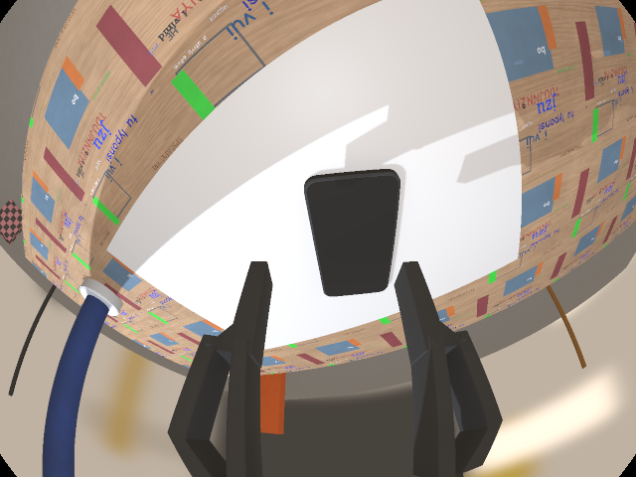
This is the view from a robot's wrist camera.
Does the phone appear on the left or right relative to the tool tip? right
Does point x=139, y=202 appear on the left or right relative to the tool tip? left
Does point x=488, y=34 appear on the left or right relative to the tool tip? right
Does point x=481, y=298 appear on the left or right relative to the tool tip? right
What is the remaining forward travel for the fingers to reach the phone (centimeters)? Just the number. 6.2
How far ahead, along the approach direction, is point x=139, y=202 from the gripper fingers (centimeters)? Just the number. 6.8
